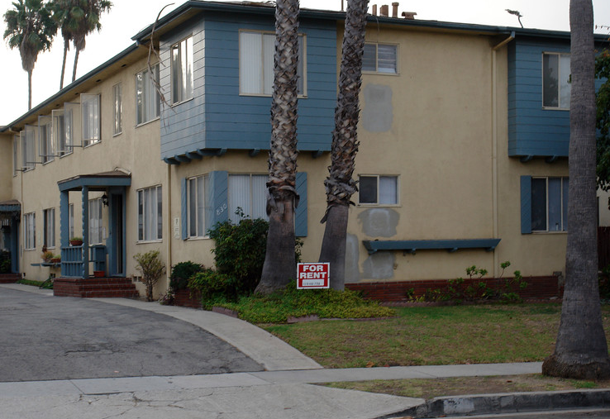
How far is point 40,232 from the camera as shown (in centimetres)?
3345

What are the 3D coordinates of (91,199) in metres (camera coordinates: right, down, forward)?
(-6.92, -0.32, 27.60)

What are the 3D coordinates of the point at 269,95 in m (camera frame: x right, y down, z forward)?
(-0.81, -2.62, 19.56)

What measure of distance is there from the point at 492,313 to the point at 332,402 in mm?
8443

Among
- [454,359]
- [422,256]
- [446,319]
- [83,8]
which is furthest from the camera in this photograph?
[83,8]

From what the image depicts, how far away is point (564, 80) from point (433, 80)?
3.67 metres

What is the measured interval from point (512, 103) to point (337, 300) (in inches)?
314

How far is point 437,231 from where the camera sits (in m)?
21.3

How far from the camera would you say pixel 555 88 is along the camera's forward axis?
22128 mm

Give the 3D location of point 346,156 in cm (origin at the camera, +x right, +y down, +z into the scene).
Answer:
(90, -114, 1830)

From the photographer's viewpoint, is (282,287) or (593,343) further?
(282,287)

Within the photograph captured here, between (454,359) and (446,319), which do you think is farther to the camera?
(446,319)

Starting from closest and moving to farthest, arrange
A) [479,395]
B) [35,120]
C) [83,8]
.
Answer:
[479,395] < [35,120] < [83,8]

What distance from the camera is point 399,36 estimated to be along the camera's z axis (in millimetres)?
21139

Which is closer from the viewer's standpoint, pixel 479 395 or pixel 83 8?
pixel 479 395

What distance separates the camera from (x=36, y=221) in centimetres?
3389

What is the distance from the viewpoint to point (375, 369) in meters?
12.9

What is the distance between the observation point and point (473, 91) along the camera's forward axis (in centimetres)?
2174

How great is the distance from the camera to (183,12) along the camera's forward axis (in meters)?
19.3

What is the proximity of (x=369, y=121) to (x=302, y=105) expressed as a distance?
1946 mm

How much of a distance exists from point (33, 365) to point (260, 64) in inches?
381

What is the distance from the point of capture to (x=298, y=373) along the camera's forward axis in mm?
12434

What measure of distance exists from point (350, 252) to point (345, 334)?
5606mm
